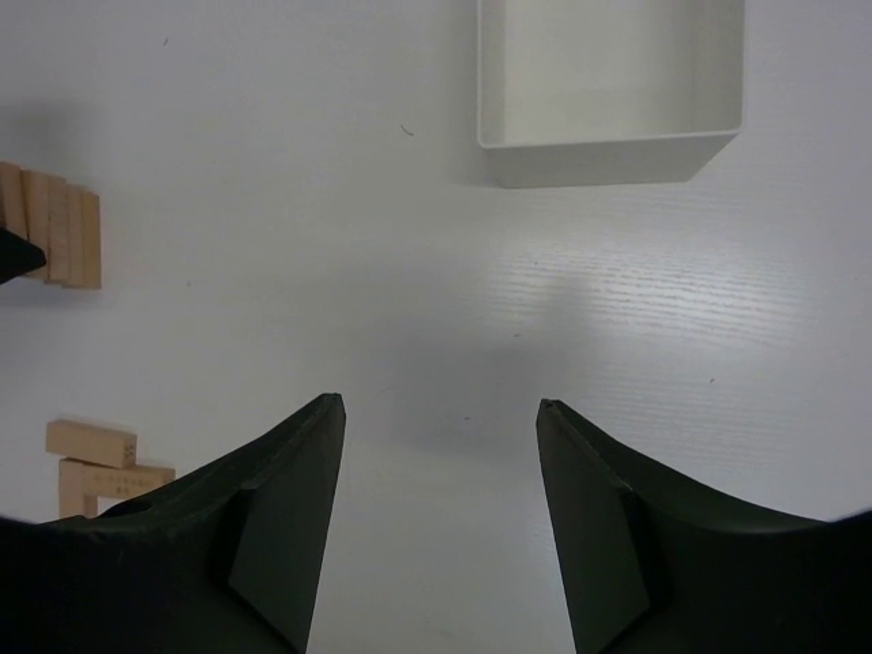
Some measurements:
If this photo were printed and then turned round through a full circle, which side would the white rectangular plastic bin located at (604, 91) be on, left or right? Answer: Right
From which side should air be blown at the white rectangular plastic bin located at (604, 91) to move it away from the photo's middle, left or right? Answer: Left
